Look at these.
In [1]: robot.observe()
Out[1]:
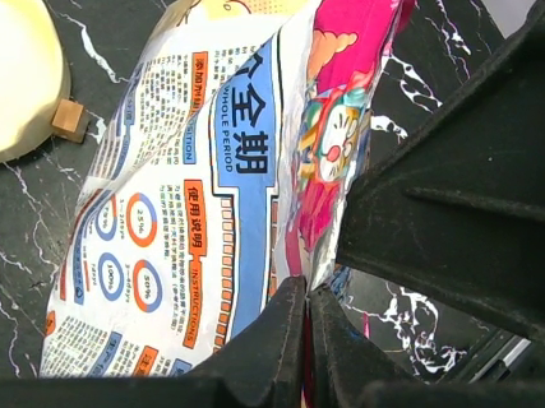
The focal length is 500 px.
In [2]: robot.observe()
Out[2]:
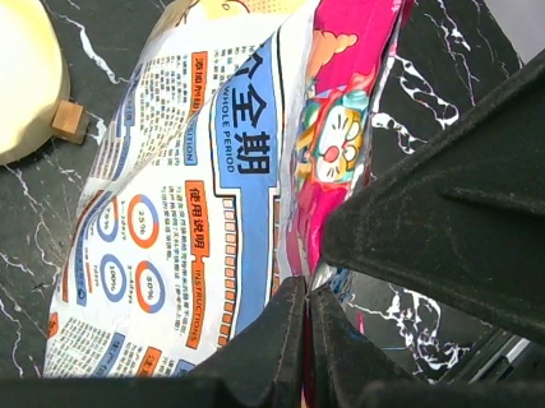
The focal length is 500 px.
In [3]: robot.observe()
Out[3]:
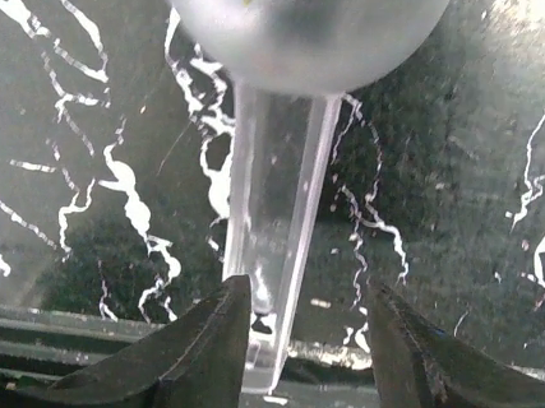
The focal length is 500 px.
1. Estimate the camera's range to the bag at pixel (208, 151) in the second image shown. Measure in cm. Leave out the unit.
19.1
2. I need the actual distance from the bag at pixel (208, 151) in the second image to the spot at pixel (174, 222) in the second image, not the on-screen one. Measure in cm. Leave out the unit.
3.6
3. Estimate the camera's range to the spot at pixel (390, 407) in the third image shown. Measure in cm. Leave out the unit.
9.5
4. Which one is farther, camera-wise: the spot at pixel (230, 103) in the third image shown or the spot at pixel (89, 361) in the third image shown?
spot at pixel (89, 361) in the third image shown
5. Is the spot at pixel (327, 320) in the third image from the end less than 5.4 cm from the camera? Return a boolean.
false
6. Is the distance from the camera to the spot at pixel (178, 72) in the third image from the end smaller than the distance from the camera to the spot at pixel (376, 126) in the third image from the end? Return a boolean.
true
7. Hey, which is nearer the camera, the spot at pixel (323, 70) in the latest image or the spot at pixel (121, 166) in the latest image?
spot at pixel (323, 70) in the latest image
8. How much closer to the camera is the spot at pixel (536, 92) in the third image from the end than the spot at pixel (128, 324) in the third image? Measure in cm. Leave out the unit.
11.8
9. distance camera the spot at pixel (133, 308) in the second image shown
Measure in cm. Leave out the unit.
23.2
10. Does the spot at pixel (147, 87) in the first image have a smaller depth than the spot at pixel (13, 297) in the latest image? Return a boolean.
false
